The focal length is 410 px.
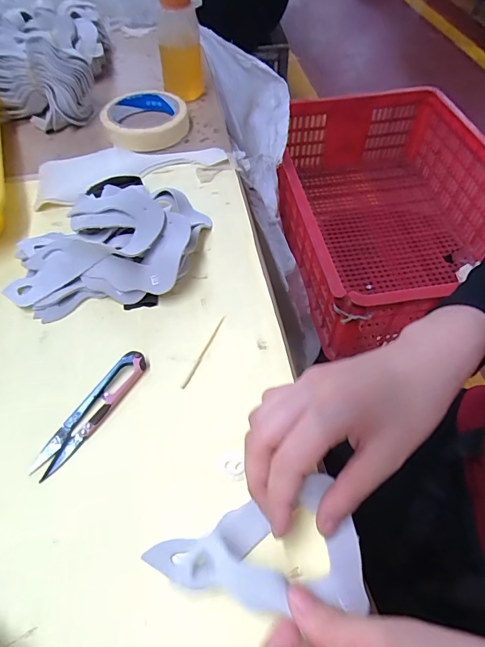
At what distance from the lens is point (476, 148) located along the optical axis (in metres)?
0.832

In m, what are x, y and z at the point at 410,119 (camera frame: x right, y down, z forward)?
(0.411, -0.499, 1.009)

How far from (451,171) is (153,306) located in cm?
88.2

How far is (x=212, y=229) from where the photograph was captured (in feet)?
1.267

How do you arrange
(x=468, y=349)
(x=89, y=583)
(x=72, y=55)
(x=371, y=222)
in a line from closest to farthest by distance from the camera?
(x=89, y=583) < (x=468, y=349) < (x=72, y=55) < (x=371, y=222)

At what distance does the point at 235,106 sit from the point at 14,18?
36.6 centimetres

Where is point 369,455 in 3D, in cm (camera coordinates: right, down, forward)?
(6.9, 7.2, 22.3)

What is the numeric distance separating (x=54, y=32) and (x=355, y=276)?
649 mm

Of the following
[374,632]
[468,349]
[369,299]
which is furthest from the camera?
[369,299]

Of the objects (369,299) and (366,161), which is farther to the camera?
(366,161)

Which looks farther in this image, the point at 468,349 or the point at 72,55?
the point at 72,55

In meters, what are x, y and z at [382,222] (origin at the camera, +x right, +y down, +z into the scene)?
(0.328, -0.236, 0.969)

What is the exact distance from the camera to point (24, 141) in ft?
1.595

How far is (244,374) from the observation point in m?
0.296

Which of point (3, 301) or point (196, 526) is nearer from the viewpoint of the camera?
point (196, 526)

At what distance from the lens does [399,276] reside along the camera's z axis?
33.92 inches

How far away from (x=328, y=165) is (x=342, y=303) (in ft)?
1.866

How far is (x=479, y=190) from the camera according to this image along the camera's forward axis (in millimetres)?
852

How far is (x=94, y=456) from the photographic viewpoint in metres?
0.265

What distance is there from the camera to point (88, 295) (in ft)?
1.111

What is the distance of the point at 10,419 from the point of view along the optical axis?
0.925 ft

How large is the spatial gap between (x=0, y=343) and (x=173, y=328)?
0.438 ft

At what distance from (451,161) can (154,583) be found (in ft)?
3.315
